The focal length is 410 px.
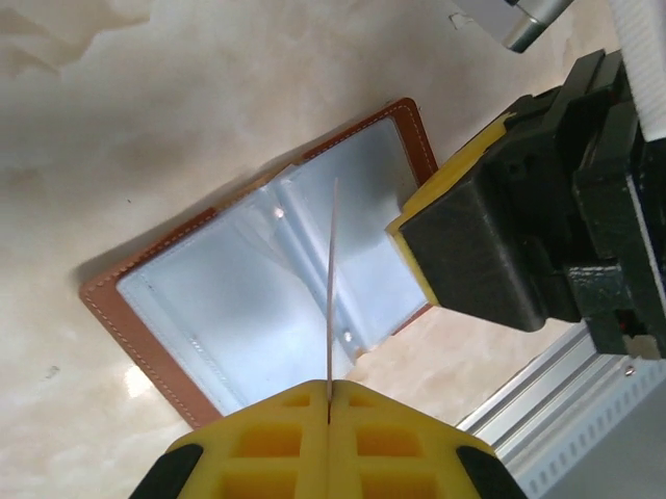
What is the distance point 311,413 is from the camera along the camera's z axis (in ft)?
0.242

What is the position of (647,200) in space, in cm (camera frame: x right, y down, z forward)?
(7.4, -1.2, 9.3)

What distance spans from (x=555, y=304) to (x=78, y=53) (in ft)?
0.577

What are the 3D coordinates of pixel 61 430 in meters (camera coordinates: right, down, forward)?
(-0.106, 0.071, 0.162)

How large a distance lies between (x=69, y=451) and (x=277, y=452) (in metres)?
0.141

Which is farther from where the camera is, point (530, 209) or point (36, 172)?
point (36, 172)

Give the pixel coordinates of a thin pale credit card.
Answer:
(332, 291)

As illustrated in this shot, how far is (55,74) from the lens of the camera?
134 millimetres

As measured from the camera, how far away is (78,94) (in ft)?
0.450

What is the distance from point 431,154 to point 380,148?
29 millimetres

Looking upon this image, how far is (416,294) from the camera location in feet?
0.694

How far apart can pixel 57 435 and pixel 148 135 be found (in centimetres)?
12.4

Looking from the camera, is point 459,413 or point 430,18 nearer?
point 430,18

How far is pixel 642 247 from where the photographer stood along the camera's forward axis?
0.086 m

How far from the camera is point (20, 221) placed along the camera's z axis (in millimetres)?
140

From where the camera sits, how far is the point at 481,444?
6.4 cm

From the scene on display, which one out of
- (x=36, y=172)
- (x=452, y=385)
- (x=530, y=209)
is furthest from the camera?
(x=452, y=385)

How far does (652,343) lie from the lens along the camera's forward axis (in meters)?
0.102
